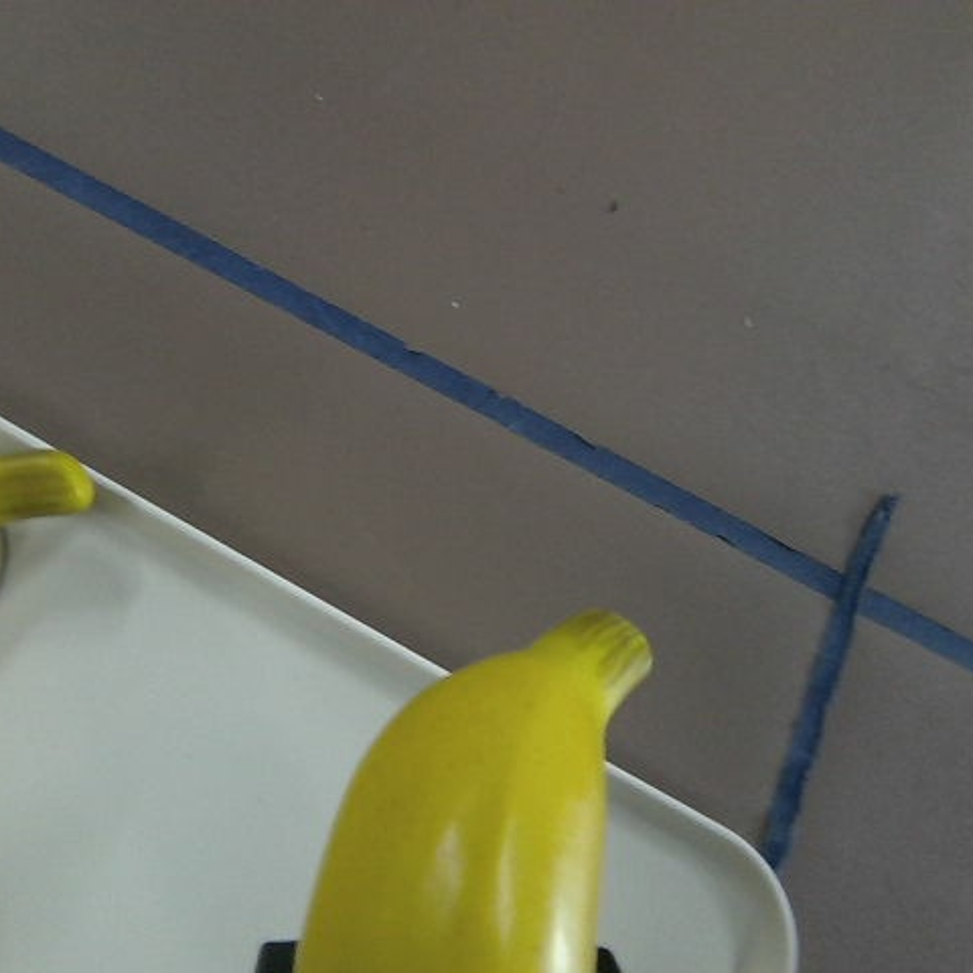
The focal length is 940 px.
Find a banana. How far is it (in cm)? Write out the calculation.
Position in the image: (467, 836)
Opposite edges: (354, 774), (604, 820)
Span in pixels = sqrt((604 - 354)^2 + (820 - 774)^2) = 254 px
Physical span: about 4.2 cm
Distance = focal length * physical span / span in pixels = 940 * 4.2 / 254 = 15.5 cm
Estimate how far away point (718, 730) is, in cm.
29.9
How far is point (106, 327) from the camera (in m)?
0.290
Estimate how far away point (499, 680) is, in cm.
16.6
